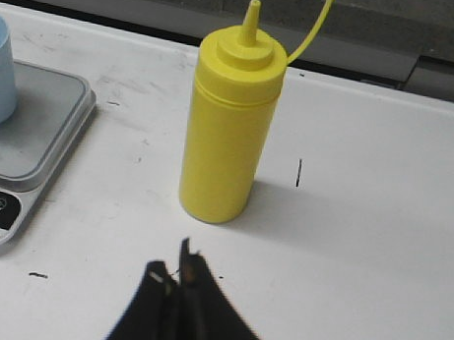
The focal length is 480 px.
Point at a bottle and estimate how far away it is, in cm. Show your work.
Position in the image: (242, 62)
Endpoints: (199, 52), (280, 89)
Apparent span = sqrt((280 - 199)^2 + (89 - 52)^2) = 89 px
Physical span ≈ 6.0 cm
Distance = focal length * physical span / apparent span = 480 * 6.0 / 89 = 32.4 cm
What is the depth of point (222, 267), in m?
0.406
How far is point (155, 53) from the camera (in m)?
0.593
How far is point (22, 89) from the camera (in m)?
0.478
